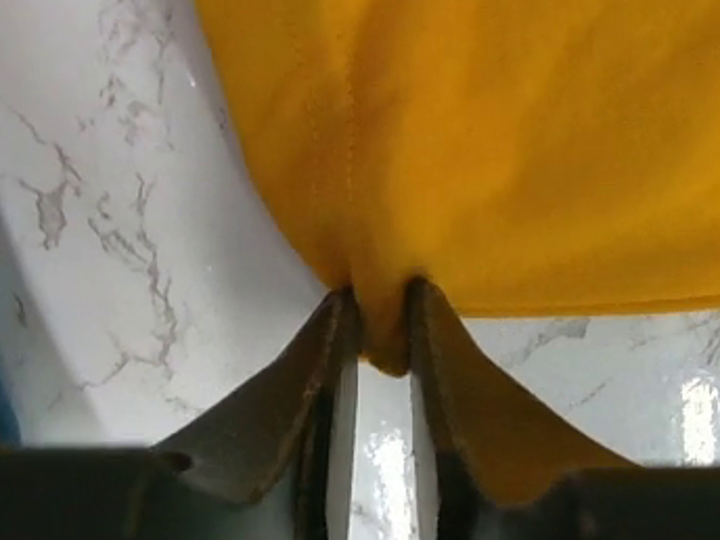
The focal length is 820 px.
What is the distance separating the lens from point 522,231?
0.141m

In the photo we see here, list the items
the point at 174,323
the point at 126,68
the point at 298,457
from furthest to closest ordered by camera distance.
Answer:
1. the point at 174,323
2. the point at 126,68
3. the point at 298,457

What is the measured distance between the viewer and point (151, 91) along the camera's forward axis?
13.4 centimetres

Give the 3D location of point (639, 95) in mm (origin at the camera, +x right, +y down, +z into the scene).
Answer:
(45, -28, 130)

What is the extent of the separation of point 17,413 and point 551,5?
12.7cm

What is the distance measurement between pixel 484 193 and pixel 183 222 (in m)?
0.053

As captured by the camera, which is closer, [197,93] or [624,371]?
[197,93]

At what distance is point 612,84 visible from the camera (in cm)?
13.0

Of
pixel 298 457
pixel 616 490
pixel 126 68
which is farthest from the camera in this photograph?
pixel 126 68

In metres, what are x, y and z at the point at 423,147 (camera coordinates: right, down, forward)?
(0.011, -0.020, 0.135)

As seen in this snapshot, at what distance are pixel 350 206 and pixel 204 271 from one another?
0.102ft

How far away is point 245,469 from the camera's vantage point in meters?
0.073

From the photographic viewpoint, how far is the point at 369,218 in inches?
5.49

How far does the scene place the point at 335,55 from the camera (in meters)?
0.128

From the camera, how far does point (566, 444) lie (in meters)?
0.081

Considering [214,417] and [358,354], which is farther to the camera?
[358,354]

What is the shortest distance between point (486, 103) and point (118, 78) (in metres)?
0.060

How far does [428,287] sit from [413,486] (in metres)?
0.054

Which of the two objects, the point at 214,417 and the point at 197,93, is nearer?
the point at 214,417

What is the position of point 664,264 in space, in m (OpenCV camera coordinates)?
(0.055, -0.001, 0.146)

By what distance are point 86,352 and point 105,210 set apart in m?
0.031

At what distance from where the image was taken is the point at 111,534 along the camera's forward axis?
3.4cm

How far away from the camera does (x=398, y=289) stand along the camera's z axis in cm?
14.8
